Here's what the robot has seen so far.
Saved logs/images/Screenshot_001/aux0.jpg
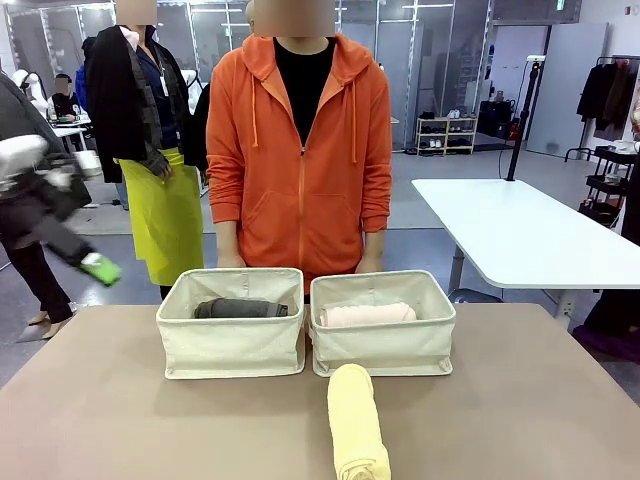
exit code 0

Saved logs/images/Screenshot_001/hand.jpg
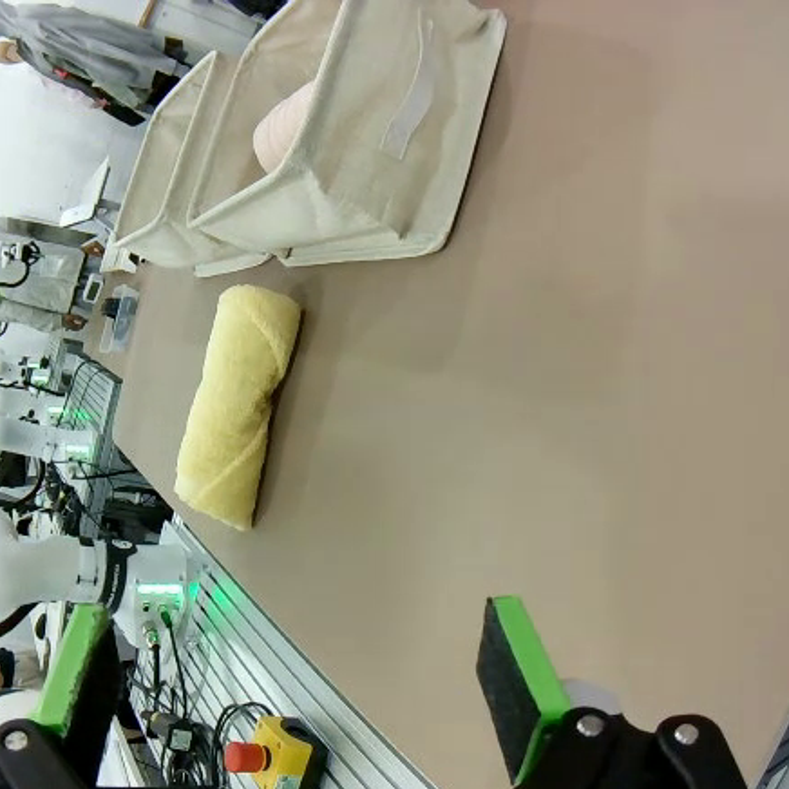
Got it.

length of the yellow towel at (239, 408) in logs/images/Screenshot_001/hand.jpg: 213 mm.
